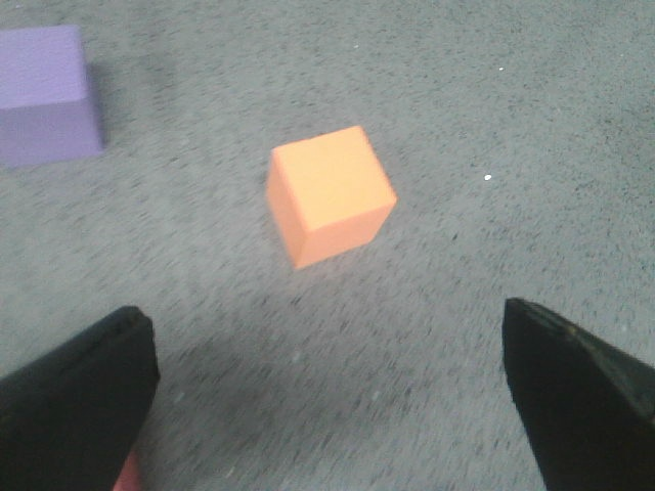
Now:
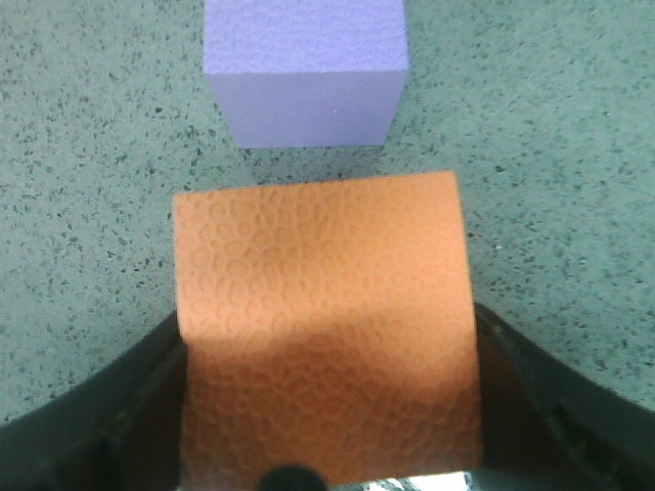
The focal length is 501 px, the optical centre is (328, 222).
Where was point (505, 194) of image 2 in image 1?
[166, 166]
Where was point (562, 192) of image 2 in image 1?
[199, 160]
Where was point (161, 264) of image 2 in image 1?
out of view
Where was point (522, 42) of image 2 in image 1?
[169, 88]
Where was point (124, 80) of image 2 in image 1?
out of view
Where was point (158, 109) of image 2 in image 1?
out of view
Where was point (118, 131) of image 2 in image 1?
out of view
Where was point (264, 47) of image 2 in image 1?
out of view
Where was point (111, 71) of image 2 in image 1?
out of view
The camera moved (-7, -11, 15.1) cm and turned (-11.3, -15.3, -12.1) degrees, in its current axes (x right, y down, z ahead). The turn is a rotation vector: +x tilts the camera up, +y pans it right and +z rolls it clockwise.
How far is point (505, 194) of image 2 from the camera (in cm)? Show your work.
Same point in image 1: (166, 166)
Lens distortion: small
With the camera's turn undone = (166, 166) rotated by (11.3, 15.3, 12.1) degrees = (326, 48)
Shift in x = 326 - 505 = -179 px
Pixels from centre = 326 - 328 = -2 px
Depth = (focal length × move right - pixels from centre × move ahead) / shift = (501 × (-7) - (-2) × 15.1) / (-179) = (-3507 - (-30.2)) / (-179) = -3476.8 / (-179) = 19.4 cm
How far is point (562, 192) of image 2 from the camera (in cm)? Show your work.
Same point in image 1: (199, 160)
Lens distortion: small
With the camera's turn undone = (199, 160) rotated by (11.3, 15.3, 12.1) degrees = (359, 47)
Shift in x = 359 - 562 = -203 px
Pixels from centre = 359 - 328 = 31 px
Depth = (focal length × move right - pixels from centre × move ahead) / shift = (501 × (-7) - 31 × 15.1) / (-203) = (-3507 - 468.1) / (-203) = -3975.1 / (-203) = 19.6 cm
